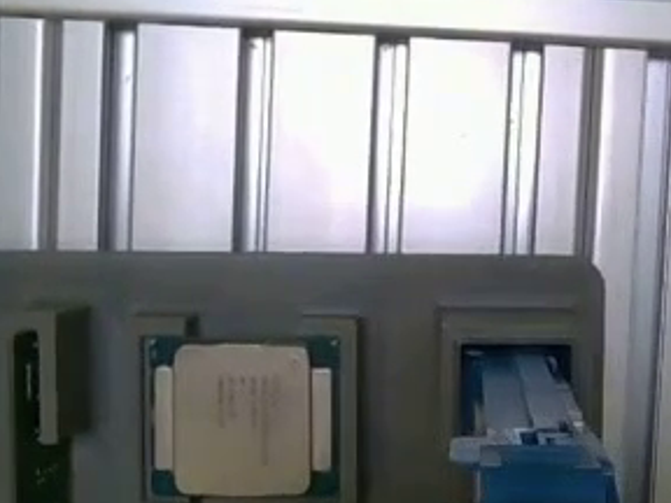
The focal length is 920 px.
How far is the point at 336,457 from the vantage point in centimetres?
25.8

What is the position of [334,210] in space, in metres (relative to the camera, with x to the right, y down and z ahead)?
(0.000, -0.012, 0.271)

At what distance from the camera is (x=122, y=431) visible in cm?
27.3

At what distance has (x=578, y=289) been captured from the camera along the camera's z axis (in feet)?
0.852

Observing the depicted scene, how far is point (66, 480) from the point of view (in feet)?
0.893

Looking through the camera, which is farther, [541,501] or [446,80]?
[446,80]

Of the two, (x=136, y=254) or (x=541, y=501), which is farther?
(x=136, y=254)

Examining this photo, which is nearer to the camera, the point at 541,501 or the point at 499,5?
the point at 541,501

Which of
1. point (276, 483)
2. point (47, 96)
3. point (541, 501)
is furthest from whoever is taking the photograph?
point (47, 96)

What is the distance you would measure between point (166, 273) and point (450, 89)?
0.319 feet

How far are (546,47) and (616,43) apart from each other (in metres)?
0.021

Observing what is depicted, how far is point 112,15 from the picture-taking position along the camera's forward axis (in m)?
0.274

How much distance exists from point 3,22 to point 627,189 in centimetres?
18.7

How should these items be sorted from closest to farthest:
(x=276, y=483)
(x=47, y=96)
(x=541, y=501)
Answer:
(x=541, y=501), (x=276, y=483), (x=47, y=96)

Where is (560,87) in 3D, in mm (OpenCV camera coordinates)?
(66, -48, 264)

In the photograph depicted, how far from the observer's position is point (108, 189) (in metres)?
0.279

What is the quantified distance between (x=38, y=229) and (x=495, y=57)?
0.142m

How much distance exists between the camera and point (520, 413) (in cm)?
16.9

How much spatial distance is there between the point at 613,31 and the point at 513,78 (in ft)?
0.106

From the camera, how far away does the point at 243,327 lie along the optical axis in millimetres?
265

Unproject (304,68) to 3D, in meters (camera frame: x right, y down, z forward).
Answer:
(-0.008, -0.053, 0.271)

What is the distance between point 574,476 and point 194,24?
0.192m

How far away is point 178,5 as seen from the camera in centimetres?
27.2
